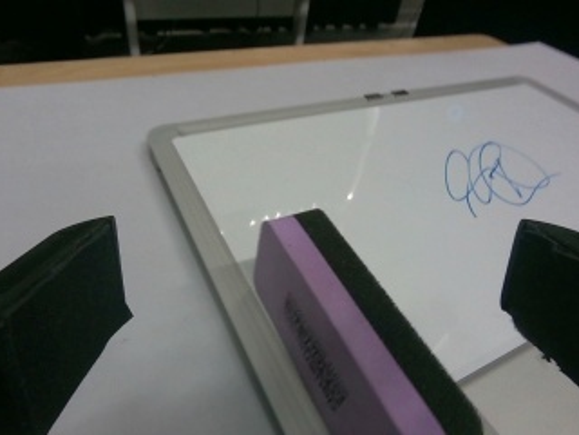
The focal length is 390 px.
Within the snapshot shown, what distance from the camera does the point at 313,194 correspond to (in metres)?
0.269

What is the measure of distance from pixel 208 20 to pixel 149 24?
0.273m

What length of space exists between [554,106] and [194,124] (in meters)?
0.386

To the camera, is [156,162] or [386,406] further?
[156,162]

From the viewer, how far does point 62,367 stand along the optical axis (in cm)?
6.6

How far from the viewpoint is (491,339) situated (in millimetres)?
206

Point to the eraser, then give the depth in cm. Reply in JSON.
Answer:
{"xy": [353, 334], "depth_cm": 13.5}

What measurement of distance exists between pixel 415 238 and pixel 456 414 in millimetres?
143

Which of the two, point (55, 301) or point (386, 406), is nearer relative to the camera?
point (55, 301)

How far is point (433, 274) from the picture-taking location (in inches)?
9.13

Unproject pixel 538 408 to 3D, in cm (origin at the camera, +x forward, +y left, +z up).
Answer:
(18.2, -11.3, -8.7)

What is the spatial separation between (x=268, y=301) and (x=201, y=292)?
0.133ft

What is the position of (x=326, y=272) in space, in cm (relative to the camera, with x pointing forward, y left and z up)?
(15.3, -1.4, -2.1)

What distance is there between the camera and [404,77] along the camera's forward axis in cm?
45.3

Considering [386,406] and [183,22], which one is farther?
[183,22]

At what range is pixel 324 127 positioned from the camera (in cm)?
33.4

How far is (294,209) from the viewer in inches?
10.08

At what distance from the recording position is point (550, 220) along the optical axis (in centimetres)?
28.5
